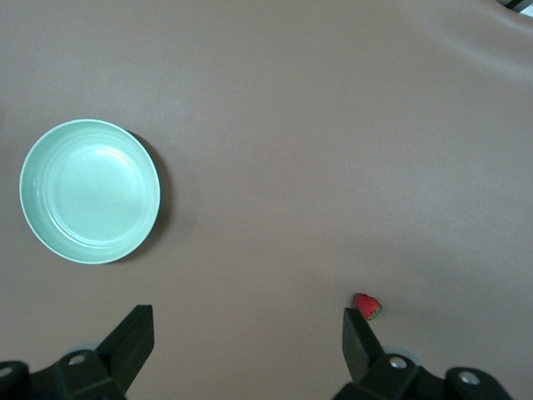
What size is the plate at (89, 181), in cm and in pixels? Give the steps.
Actual size ≈ 19.8 cm
Edge pixels: (89, 119), (89, 263)
Apparent size = 263 - 119 = 144 px
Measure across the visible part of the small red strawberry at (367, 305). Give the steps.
Actual size ≈ 3.9 cm
Edge pixels: (355, 294), (377, 314)
Apparent size = √((377 - 355)² + (314 - 294)²) = 30 px
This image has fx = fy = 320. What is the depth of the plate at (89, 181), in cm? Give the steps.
Distance from the camera = focal length · actual size / apparent size = 320 · 19.8 / 144 = 44.0 cm
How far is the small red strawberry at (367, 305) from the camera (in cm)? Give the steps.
Distance from the camera = focal length · actual size / apparent size = 320 · 3.9 / 30 = 41.6 cm
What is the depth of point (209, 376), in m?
0.47
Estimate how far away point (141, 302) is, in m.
0.47
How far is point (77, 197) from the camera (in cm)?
45.8
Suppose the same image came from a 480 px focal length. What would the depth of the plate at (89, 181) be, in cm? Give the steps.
Distance from the camera = focal length · actual size / apparent size = 480 · 19.8 / 144 = 66.0 cm
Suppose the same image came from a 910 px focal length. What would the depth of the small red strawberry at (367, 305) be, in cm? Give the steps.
Distance from the camera = focal length · actual size / apparent size = 910 · 3.9 / 30 = 118.3 cm
